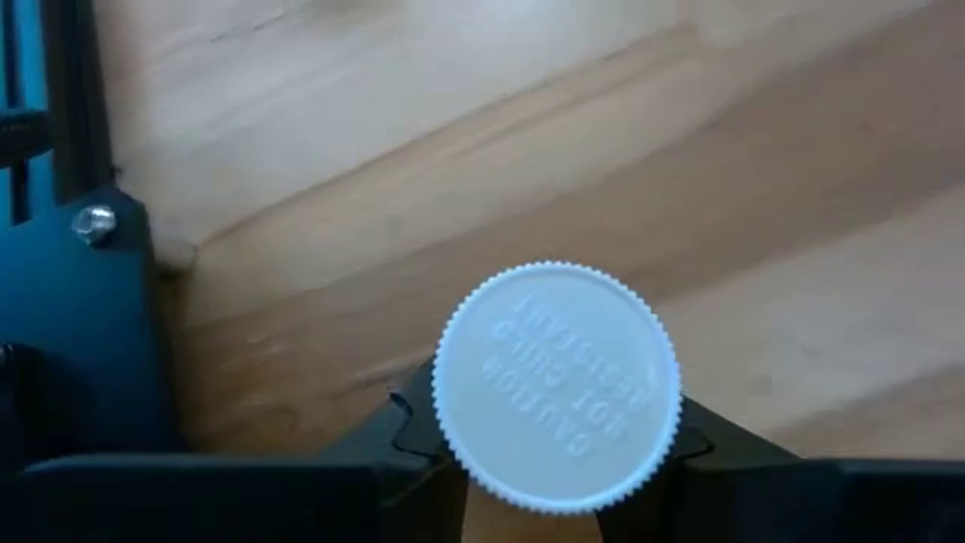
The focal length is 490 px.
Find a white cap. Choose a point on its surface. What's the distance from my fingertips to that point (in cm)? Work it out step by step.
Where the fingertips would meet: pixel (531, 361), depth ≈ 11.0 cm
White cap: pixel (558, 397), depth ≈ 5.7 cm
Ahead = object depth - fingertip depth = 5.7 - 11.0 = -5.3 cm
Right of the fingertips ≈ -0.2 cm
Down from the fingertips ≈ -0.5 cm
Distance = √(ahead² + right² + down²) = √((-5.3)² + (-0.2)² + (-0.5)²) = 5.3 cm
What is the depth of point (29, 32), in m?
0.146
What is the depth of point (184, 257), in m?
0.138
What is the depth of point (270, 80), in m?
0.149
